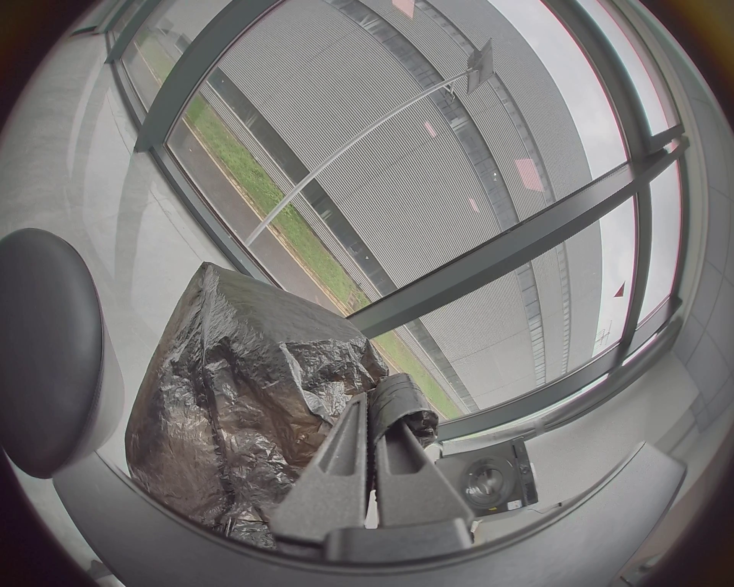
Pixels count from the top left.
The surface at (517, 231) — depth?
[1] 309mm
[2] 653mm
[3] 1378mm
2

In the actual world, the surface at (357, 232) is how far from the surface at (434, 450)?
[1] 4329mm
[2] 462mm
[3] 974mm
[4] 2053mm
4

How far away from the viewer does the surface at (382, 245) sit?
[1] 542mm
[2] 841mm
2

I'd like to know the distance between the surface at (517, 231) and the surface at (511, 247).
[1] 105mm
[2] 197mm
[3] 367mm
1

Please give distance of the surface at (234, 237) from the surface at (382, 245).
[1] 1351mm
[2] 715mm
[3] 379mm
2

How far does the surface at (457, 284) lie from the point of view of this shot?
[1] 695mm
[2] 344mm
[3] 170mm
1

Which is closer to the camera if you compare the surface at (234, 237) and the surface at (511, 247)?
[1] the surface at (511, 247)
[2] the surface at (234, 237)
1

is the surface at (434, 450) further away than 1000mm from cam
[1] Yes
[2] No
1

